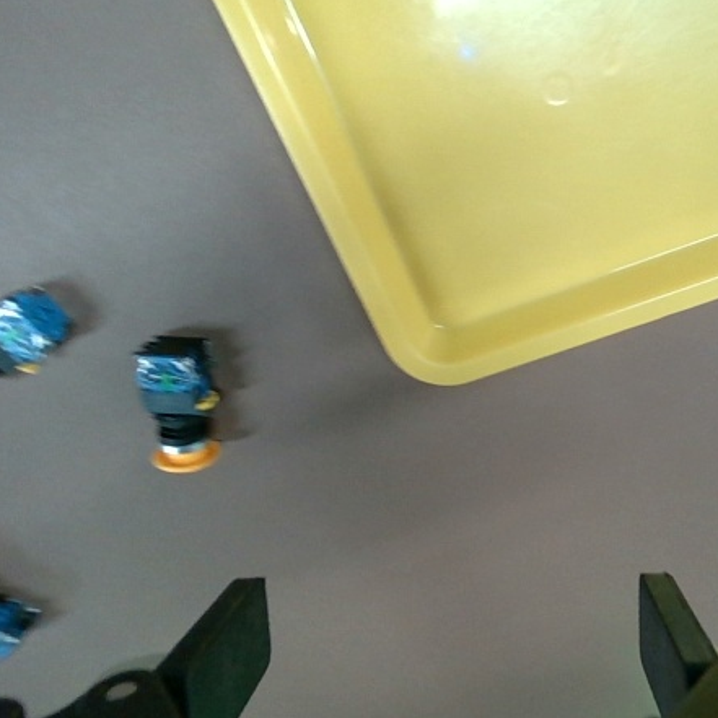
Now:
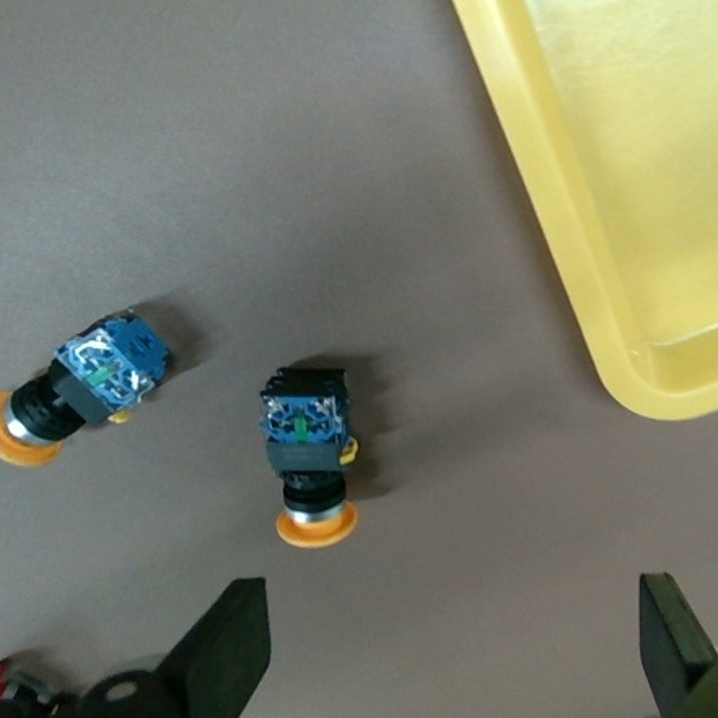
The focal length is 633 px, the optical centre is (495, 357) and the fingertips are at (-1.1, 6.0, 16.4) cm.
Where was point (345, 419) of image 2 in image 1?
[206, 376]
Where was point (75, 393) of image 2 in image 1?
out of view
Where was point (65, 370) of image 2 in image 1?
out of view
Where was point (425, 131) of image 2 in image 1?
[251, 162]
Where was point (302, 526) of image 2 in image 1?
[171, 456]
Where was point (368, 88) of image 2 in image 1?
[208, 130]
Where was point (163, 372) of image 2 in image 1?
[63, 335]
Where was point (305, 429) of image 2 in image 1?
[169, 381]
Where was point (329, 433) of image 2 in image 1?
[187, 386]
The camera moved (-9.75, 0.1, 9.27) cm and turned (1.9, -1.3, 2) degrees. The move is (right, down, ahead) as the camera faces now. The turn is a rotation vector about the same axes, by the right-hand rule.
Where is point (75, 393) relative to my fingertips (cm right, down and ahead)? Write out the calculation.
Same point in image 1: out of view, so can't triangulate
Depth: about 26.5 cm
Right of the camera: about -17.8 cm
Down from the camera: about 1.5 cm
Offset = (right, down, depth) - fingertips = (-17.8, 1.5, 26.5) - (-1.1, 6.0, 16.4) = (-16.7, -4.5, 10.1) cm
Between the fingers? no
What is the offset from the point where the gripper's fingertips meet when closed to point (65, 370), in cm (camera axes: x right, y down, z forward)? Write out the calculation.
Same point in image 1: out of view, so can't triangulate
Depth: about 26.3 cm
Right of the camera: about -18.1 cm
Down from the camera: about 0.5 cm
Offset = (right, down, depth) - fingertips = (-18.1, 0.5, 26.3) - (-1.1, 6.0, 16.4) = (-17.0, -5.5, 9.9) cm
Between the fingers? no
